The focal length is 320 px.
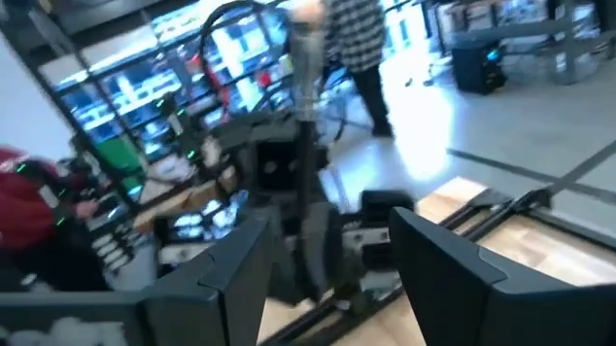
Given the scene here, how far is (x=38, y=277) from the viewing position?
134.9 centimetres

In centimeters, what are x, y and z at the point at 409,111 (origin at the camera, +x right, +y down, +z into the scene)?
(117.0, -71.2, 361.4)

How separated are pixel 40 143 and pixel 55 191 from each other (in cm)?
32.2

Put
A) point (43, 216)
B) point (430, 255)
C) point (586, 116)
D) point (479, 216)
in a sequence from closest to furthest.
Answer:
point (430, 255) → point (479, 216) → point (43, 216) → point (586, 116)

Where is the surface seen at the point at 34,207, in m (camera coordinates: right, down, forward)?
(-1.129, 0.143, 1.284)

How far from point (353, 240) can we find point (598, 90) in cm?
328.4

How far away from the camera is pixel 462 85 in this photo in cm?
341.3

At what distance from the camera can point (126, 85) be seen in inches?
141.48

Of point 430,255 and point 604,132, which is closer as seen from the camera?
point 430,255

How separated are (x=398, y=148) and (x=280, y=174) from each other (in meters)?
2.860

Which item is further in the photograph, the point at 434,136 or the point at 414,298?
the point at 434,136

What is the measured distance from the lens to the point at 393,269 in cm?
22.9

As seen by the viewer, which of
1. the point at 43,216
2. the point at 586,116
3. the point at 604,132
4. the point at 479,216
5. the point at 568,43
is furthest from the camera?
the point at 568,43

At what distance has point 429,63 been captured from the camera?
4340 mm

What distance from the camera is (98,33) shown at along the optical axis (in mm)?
3397

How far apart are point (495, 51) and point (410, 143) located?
1.286 metres

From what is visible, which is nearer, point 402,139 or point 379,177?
point 379,177

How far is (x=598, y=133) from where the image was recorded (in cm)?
204.5

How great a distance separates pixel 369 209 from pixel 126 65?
4.136 meters

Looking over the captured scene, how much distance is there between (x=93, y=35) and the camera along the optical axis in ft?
11.128

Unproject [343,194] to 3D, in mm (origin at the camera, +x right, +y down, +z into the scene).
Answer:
(295, 180, 2619)

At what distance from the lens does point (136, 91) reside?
11.910 feet

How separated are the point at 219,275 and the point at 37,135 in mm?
1909
